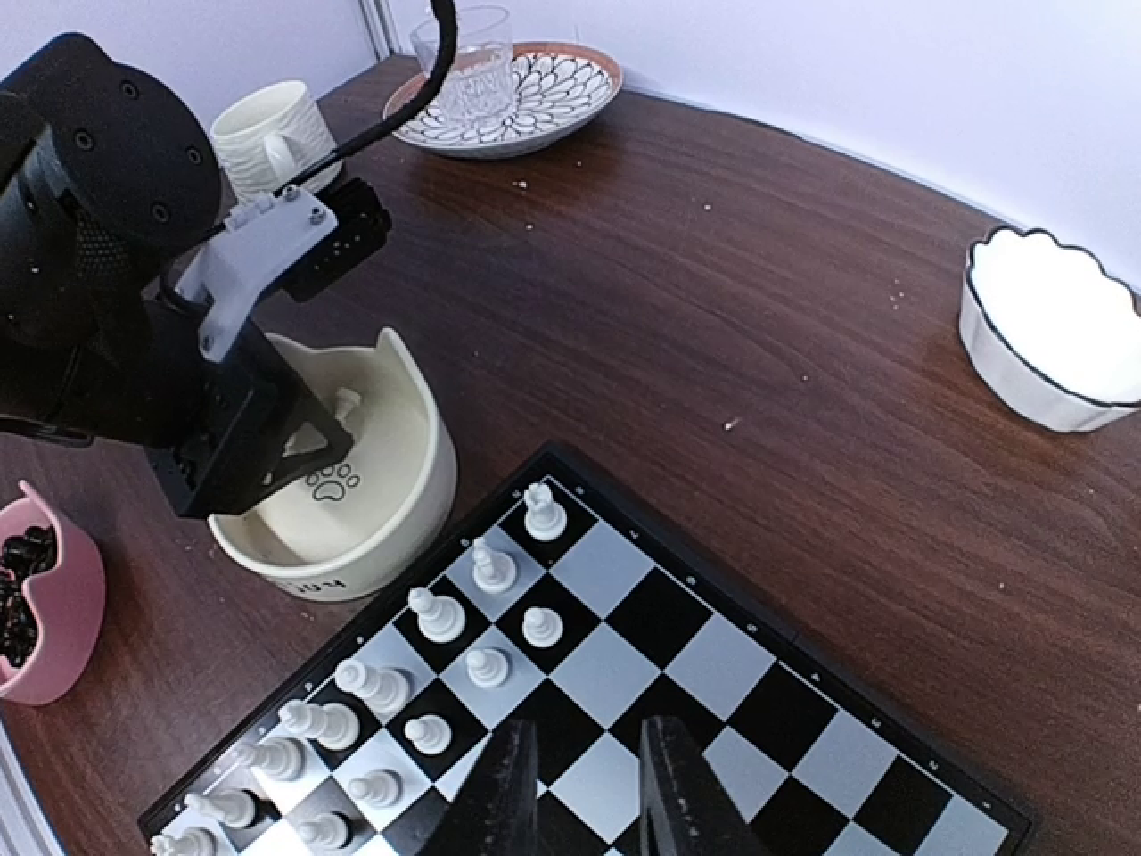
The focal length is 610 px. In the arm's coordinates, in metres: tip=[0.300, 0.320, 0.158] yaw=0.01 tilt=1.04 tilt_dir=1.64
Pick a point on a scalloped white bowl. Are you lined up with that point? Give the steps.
Scalloped white bowl: at (1047, 325)
Where the gripper would land if lowered vertically: (626, 776)
Offset right in the picture ≈ 0.282 m
Offset up in the picture ≈ 0.214 m
Picture right, in the arm's axes = (cos(yaw), sin(yaw)) = (cos(0.01), sin(0.01)) = (1.000, 0.010)
Picture up, in the arm's axes = (-sin(yaw), cos(yaw)) = (-0.010, 1.000)
Move = offset right × picture right + offset up × picture up = 0.282 × (1.000, 0.010) + 0.214 × (-0.010, 1.000) = (0.280, 0.217) m
Goal = tip + move = (0.300, 0.320) + (0.280, 0.217) = (0.580, 0.537) m
Length of the move = √(0.280² + 0.217²) = 0.354 m
Lined up (within 0.02 m)? 0.354 ≥ 0.02, so no
